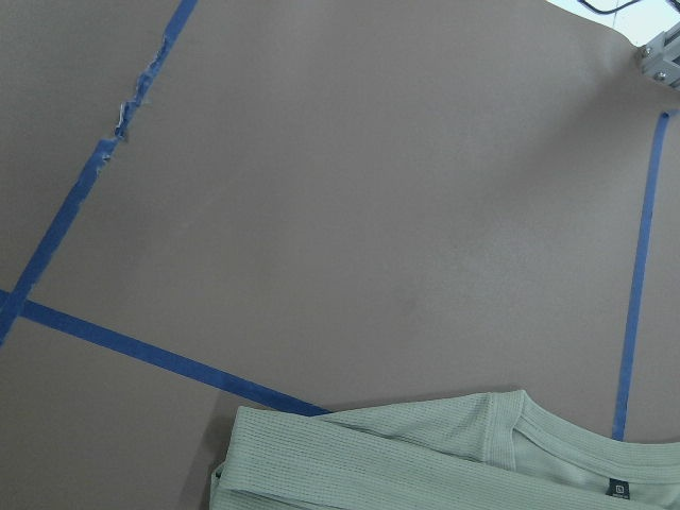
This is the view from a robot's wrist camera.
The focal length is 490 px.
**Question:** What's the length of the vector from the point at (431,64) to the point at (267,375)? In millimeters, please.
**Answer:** 270

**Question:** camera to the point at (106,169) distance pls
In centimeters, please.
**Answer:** 31.0

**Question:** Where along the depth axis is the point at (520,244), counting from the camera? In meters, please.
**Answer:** 0.369

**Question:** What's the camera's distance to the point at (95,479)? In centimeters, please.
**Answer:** 26.8

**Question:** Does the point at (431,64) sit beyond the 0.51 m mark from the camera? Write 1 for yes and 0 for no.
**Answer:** 0

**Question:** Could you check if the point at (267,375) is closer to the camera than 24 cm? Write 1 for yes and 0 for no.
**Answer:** 0

